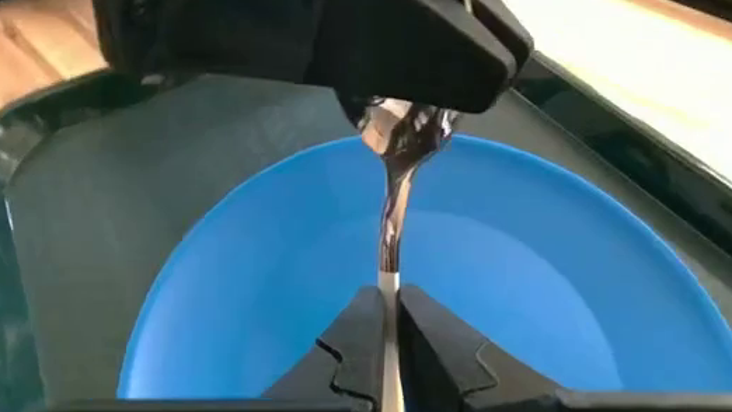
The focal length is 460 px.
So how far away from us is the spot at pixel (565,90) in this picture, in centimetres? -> approx. 29.0 cm
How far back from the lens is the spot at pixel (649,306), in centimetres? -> approx. 20.7 cm
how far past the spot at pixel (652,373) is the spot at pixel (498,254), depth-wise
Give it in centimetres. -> approx. 4.3 cm
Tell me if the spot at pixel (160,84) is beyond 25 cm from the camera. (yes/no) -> yes
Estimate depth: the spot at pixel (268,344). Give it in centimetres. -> approx. 19.8 cm
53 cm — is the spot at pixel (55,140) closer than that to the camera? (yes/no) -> yes
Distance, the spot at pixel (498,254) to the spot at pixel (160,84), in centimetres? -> approx. 25.0 cm
